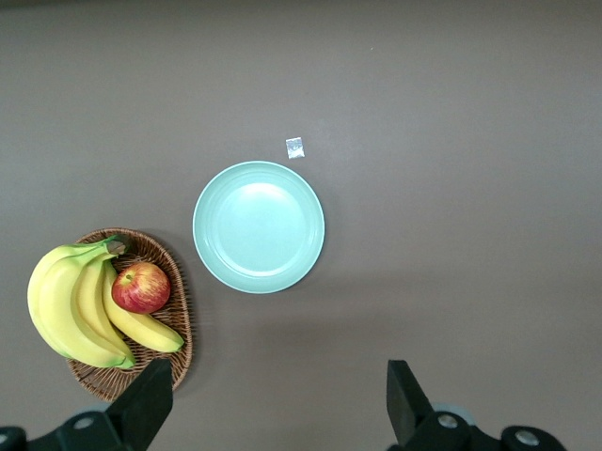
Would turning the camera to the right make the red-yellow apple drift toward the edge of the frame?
yes
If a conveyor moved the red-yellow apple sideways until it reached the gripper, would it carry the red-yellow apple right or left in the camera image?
right
